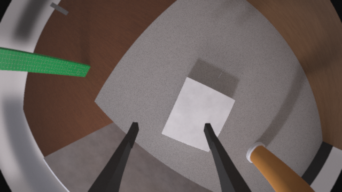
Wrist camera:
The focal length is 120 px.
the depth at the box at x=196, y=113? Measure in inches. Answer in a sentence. The distance between the lens and the box at x=196, y=113 is 11.7 inches.
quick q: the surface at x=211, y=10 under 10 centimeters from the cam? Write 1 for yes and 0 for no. 0
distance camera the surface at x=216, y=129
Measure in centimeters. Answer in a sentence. The estimated depth of the surface at x=216, y=129 from the camera is 29.5 centimeters.
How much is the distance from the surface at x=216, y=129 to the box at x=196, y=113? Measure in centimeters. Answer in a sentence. From the surface at x=216, y=129 to the box at x=196, y=113 it is 7.5 centimeters.
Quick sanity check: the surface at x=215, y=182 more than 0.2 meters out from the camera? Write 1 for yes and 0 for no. 1
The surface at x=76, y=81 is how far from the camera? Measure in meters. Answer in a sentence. The surface at x=76, y=81 lies at roughly 1.395 meters from the camera.
